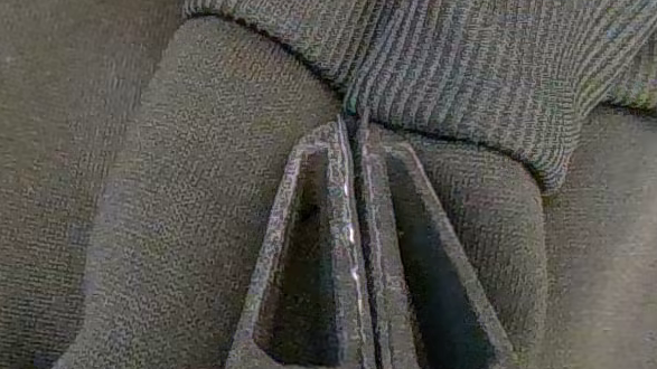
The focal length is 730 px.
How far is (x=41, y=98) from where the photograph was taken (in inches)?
5.52

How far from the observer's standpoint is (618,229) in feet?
0.535

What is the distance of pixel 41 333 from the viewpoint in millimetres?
131

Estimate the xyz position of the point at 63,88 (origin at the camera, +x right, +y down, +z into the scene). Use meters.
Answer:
(-0.053, -0.019, 0.141)

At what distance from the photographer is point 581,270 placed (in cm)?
15.8

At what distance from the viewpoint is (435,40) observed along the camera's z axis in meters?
0.130

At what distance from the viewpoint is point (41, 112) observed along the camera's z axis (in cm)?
14.0

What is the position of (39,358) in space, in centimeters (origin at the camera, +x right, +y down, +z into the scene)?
(-5.3, 3.2, 13.0)

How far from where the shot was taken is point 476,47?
0.428ft

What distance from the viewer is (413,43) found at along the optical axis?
13.0 centimetres

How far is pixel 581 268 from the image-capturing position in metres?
0.158
